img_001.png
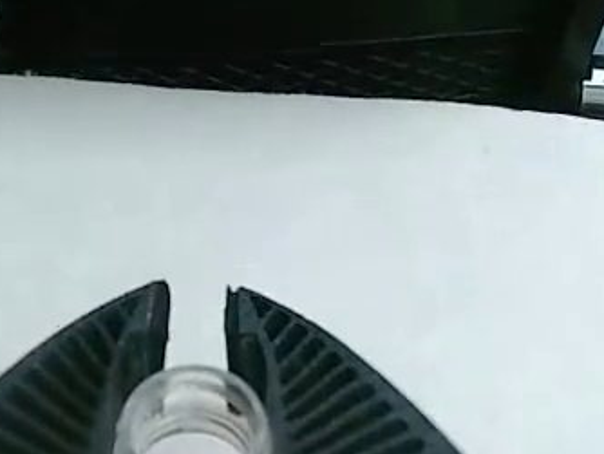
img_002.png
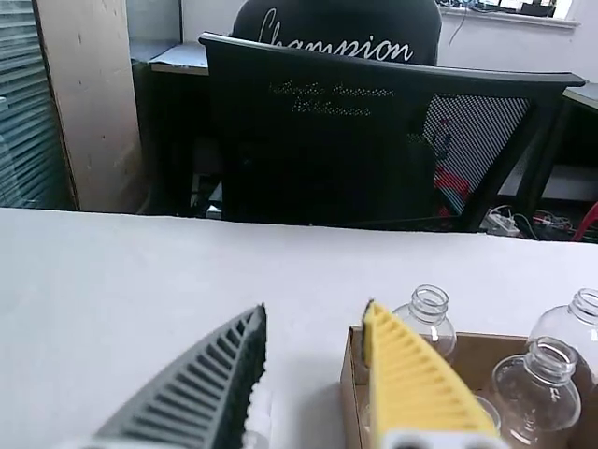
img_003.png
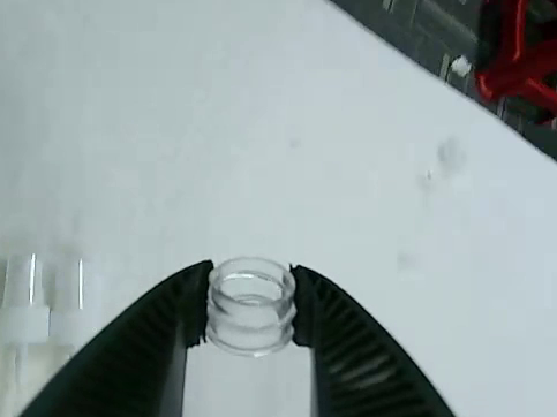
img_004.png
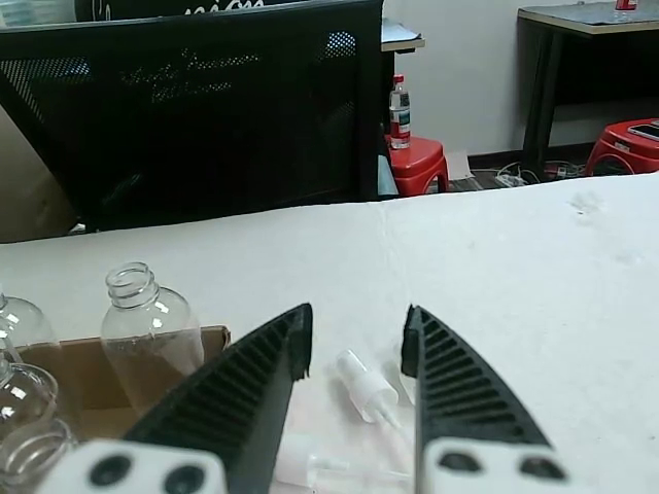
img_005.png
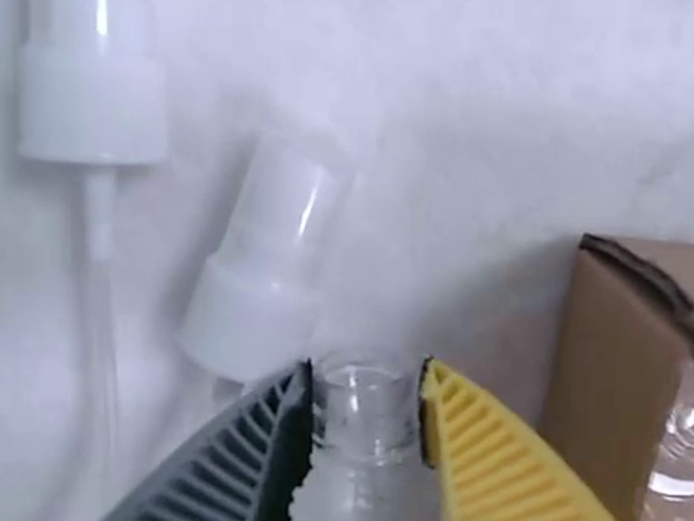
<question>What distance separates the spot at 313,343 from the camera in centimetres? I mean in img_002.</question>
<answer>About 34.5 centimetres</answer>
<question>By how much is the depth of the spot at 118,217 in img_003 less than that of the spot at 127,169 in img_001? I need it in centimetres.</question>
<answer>10.1 centimetres</answer>
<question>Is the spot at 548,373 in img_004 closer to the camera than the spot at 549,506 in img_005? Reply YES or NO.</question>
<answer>NO</answer>
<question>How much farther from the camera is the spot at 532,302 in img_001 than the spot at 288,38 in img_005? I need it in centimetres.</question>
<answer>19.2 centimetres</answer>
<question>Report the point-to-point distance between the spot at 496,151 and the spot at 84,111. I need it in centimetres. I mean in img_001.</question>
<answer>About 21.1 centimetres</answer>
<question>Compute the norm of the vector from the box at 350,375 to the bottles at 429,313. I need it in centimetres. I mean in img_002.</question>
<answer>About 7.2 centimetres</answer>
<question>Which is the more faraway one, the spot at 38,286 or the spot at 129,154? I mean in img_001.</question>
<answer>The spot at 129,154</answer>
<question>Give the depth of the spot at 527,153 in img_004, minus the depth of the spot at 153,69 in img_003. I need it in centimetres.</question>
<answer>131.8 centimetres</answer>
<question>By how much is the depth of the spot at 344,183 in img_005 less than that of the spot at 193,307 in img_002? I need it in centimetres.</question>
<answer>23.6 centimetres</answer>
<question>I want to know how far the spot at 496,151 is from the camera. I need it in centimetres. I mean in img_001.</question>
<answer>About 39.4 centimetres</answer>
